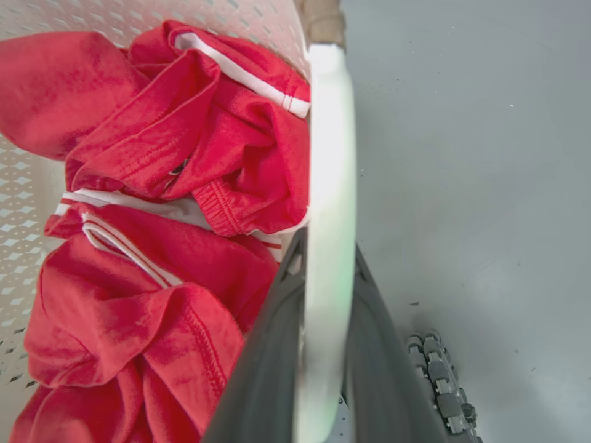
Input: Tell me which of pixel <143, 229> and pixel <162, 347> sits nearer to the lens.
Output: pixel <162, 347>
Input: Tell me the distance from the viewpoint to pixel <214, 127>. A rough figure will do.
Output: 7 inches
Input: distance camera pixel <250, 31>
A rough figure will do.
Output: 7 inches
Input: is the camera less than 3 inches away from pixel <237, 137>
Output: no
Input: Estimate how far pixel <143, 229> lies from pixel <214, 127> in the physical scene. A rough figure will do.
Output: 3 inches
